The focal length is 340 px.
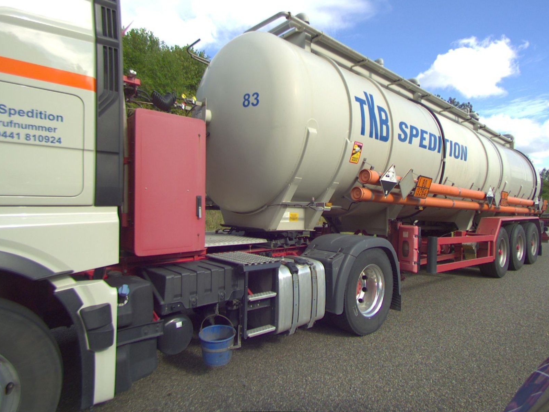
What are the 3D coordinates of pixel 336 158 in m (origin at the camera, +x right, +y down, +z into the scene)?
(0.71, -0.53, 3.93)

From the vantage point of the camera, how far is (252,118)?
360cm

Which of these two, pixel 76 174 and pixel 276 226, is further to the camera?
pixel 276 226

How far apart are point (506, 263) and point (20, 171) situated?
8470 mm

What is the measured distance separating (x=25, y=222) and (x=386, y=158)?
397cm

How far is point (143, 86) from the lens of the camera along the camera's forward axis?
2.23m

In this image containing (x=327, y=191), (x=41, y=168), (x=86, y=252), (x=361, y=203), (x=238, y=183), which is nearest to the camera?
(x=41, y=168)

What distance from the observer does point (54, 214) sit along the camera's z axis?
191cm

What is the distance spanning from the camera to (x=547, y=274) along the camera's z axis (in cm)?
735

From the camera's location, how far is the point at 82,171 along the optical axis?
1.99m

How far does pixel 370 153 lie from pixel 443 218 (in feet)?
14.3

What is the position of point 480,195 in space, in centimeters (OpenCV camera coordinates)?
(383, -20, 636)

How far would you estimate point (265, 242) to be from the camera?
4090mm

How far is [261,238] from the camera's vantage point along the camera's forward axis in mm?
4625

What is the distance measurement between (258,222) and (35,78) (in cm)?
277

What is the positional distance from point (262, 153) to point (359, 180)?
4.80ft

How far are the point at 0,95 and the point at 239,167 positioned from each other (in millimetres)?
2310

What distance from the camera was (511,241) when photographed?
776 cm

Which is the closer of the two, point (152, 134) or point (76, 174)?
point (76, 174)

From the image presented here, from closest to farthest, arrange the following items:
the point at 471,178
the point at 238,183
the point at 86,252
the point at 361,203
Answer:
the point at 86,252
the point at 238,183
the point at 361,203
the point at 471,178

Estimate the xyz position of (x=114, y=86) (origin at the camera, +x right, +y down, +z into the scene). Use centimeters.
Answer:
(-99, -71, 208)

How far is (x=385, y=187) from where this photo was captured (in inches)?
167
